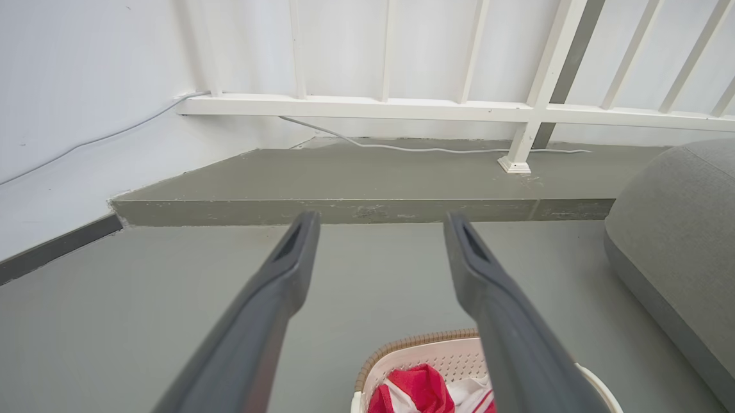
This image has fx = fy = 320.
Relative to the camera, the spot at pixel 384,280 is deeper than the basket located at 436,355 by 235 mm.
When the spot at pixel 700,173 and the spot at pixel 631,308 are compared by distance to the camera, the closer is the spot at pixel 700,173.
The spot at pixel 594,122 appears at a camera distance of 805 mm.
Checking the spot at pixel 682,380 against the spot at pixel 186,118, the farther from the camera turns out to be the spot at pixel 186,118.
The segment joining the basket located at 436,355 and the spot at pixel 700,173 has a length of 513 mm.
The segment joining the spot at pixel 594,122 and the spot at pixel 425,315 has a length of 686 mm.
